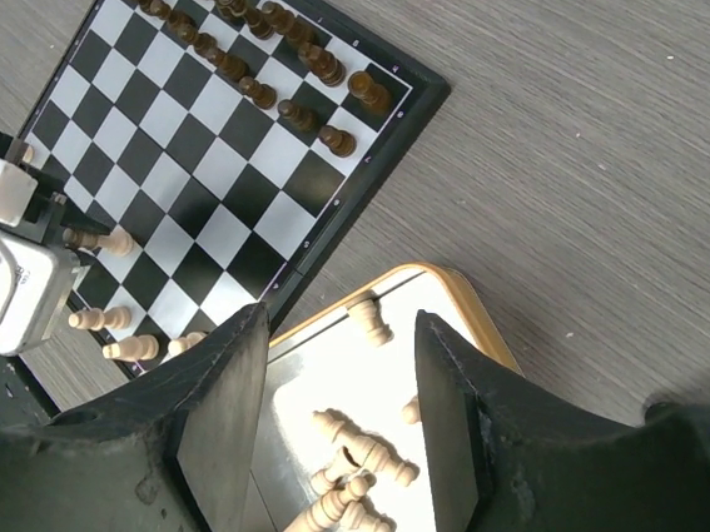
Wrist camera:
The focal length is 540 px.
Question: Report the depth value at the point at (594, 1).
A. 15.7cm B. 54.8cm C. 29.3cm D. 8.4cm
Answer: C

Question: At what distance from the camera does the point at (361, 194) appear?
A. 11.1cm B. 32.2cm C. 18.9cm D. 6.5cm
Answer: B

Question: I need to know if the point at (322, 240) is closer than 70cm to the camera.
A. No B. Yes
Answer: B

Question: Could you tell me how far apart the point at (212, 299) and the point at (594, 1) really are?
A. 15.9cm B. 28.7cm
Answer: B

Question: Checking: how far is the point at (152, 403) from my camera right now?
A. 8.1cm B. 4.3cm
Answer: A

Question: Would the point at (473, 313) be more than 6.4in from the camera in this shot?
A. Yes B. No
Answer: A

